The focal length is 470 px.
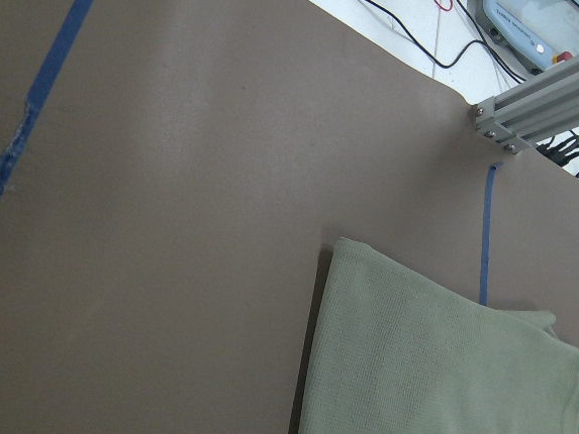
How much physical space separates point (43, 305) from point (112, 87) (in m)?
0.144

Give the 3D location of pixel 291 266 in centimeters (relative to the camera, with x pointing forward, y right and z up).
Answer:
(34.3, 0.1, -3.7)

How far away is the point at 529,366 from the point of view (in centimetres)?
45.2

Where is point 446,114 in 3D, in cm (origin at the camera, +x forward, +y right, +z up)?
(47.7, 15.8, 10.3)

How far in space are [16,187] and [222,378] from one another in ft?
0.549

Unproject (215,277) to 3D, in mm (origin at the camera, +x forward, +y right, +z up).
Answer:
(311, -49, -40)

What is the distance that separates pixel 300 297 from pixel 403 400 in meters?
0.119

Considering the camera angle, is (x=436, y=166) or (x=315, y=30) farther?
(x=436, y=166)

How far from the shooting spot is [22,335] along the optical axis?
247 millimetres

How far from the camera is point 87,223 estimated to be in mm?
277

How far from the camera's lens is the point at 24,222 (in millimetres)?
261

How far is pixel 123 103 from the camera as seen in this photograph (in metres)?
0.307

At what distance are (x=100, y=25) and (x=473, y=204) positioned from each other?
36.2 cm

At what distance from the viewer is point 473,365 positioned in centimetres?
41.2

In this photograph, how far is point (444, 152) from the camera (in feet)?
1.514

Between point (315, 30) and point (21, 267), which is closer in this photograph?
point (21, 267)

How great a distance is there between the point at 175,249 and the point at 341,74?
22.1 cm

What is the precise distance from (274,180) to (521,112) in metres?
0.263

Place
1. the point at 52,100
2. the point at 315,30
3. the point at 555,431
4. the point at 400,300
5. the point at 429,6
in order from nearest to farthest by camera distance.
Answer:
the point at 52,100 < the point at 400,300 < the point at 315,30 < the point at 555,431 < the point at 429,6

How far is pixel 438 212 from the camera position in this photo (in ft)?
1.437

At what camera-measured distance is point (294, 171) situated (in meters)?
0.365

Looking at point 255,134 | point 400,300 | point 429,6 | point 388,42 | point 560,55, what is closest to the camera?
point 255,134

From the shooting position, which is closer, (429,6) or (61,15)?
(61,15)
